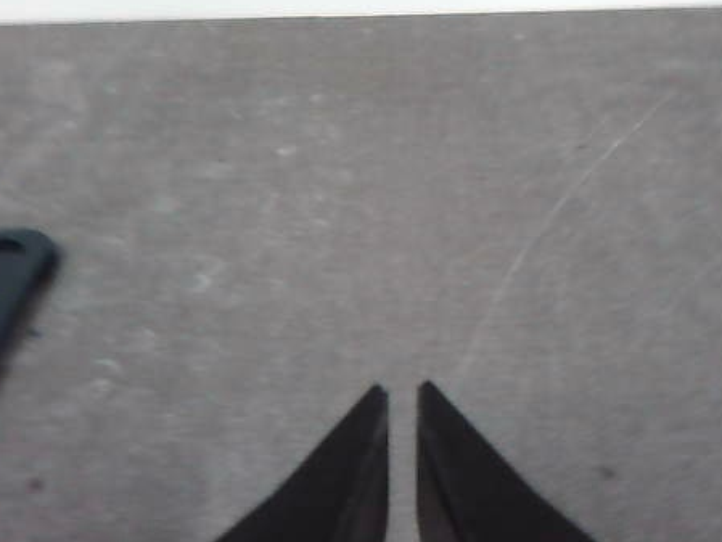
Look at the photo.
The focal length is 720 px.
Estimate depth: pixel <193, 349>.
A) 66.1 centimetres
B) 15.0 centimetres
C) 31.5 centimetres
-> C
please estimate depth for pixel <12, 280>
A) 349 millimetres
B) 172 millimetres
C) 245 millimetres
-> A
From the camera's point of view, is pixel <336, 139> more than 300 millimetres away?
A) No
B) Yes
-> B
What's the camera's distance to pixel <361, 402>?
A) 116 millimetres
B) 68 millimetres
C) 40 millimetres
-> A
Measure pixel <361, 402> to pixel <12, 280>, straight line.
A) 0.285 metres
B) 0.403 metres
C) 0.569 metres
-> A
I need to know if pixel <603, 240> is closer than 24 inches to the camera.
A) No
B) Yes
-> B
